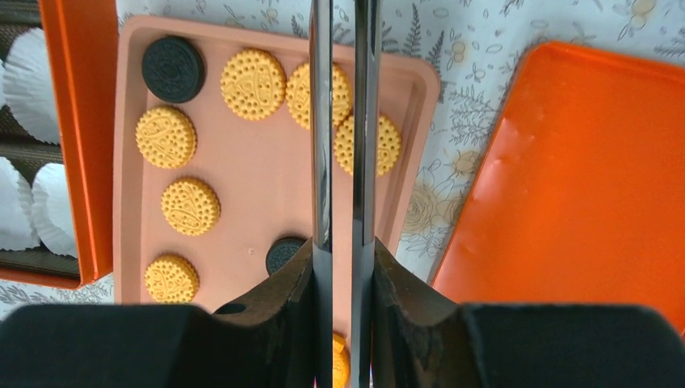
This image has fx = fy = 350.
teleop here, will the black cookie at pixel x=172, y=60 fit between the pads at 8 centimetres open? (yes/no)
yes
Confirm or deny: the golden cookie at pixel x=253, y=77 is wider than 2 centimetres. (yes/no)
yes
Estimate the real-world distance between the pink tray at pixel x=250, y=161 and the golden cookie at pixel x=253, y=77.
about 6.4 centimetres
